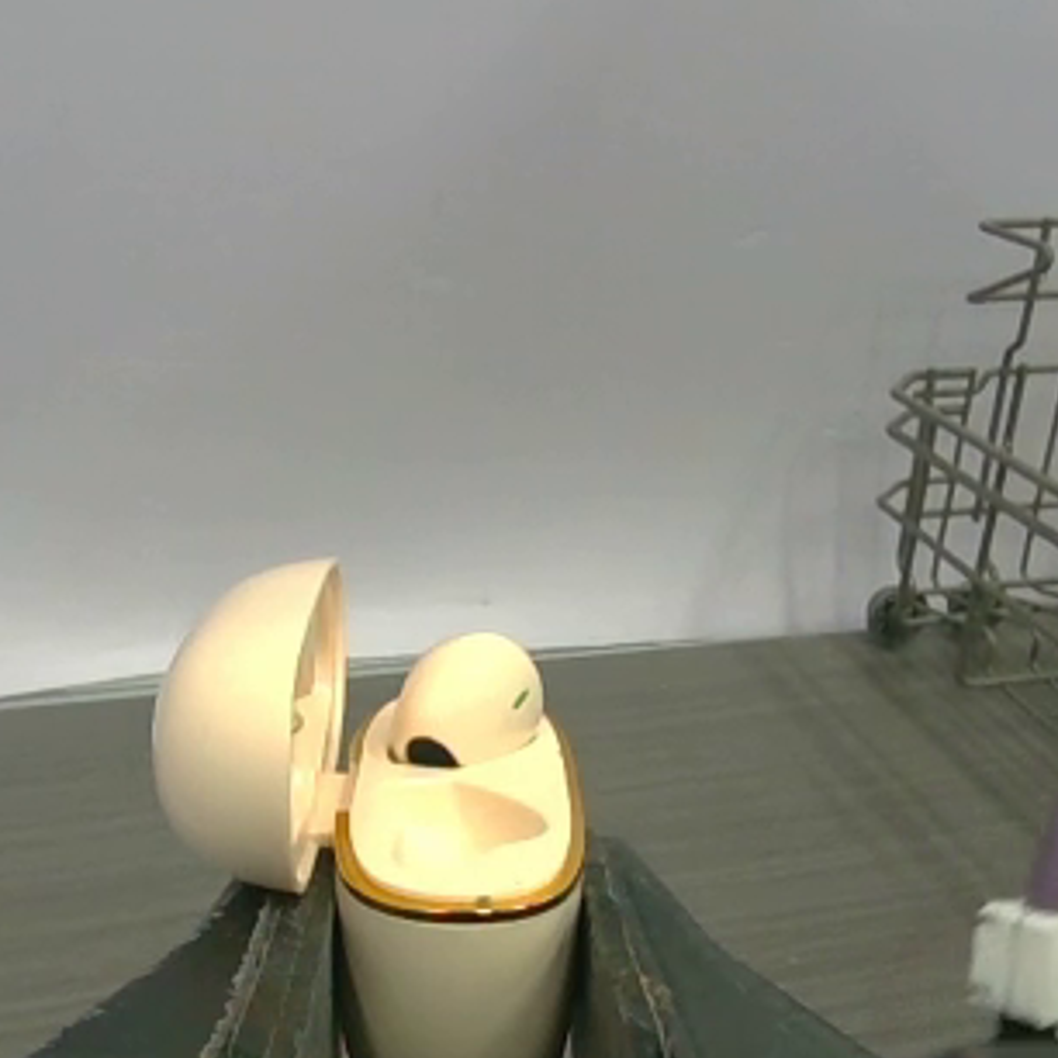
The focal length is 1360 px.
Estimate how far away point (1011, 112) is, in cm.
70.9
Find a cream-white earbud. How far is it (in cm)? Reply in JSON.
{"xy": [468, 707], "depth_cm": 13.7}
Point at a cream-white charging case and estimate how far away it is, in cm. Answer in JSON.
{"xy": [461, 862], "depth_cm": 11.8}
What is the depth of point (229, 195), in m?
0.635
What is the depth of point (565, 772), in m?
0.134
